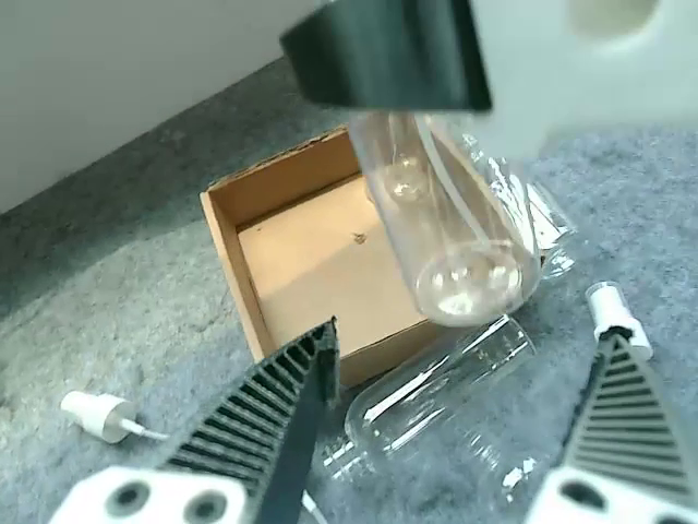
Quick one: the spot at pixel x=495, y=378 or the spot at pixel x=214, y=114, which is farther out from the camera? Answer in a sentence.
Of the spot at pixel x=214, y=114 and the spot at pixel x=495, y=378, the more distant from the viewpoint is the spot at pixel x=214, y=114.

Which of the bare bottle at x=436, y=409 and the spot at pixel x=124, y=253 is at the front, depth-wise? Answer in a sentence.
Of the bare bottle at x=436, y=409 and the spot at pixel x=124, y=253, the camera is closer to the bare bottle at x=436, y=409.

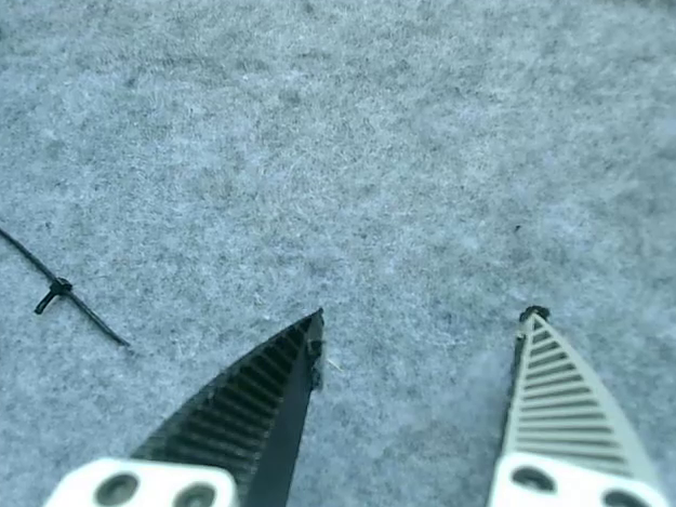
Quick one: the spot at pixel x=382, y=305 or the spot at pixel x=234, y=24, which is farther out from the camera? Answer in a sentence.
Of the spot at pixel x=234, y=24 and the spot at pixel x=382, y=305, the more distant from the viewpoint is the spot at pixel x=234, y=24.

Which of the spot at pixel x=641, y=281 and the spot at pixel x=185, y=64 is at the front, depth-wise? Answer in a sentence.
Of the spot at pixel x=641, y=281 and the spot at pixel x=185, y=64, the camera is closer to the spot at pixel x=641, y=281.

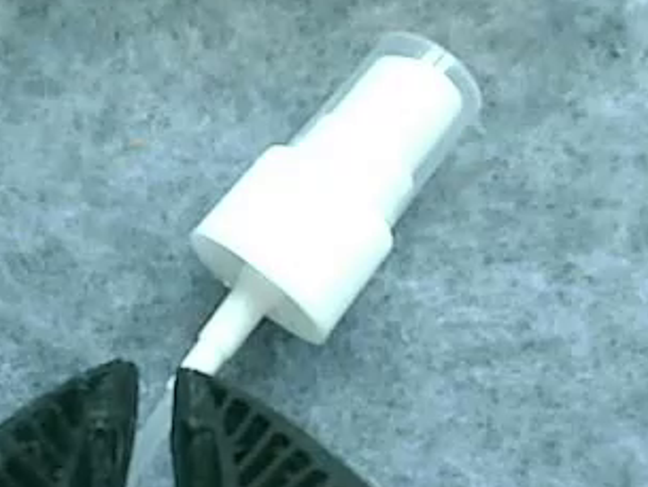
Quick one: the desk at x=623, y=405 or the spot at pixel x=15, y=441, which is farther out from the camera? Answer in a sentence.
Of the spot at pixel x=15, y=441 and the desk at x=623, y=405, the more distant from the viewpoint is the desk at x=623, y=405.

